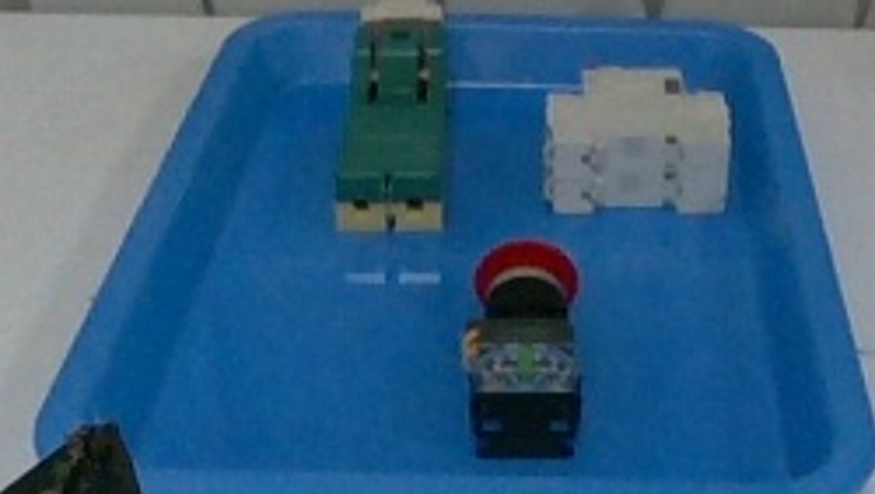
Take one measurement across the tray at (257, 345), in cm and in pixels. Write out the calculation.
True span: about 26.2 cm
Edge pixels: (119, 257), (839, 281)
Span in the image = sqrt((839 - 119)^2 + (281 - 257)^2) = 720 px
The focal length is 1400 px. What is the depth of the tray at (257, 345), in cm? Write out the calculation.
Distance = focal length * true span / span in the image = 1400 * 26.2 / 720 = 50.9 cm
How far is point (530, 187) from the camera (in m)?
0.61
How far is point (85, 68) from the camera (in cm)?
70.1
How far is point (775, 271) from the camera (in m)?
0.53
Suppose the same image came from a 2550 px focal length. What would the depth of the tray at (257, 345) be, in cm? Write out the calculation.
Distance = focal length * true span / span in the image = 2550 * 26.2 / 720 = 92.8 cm
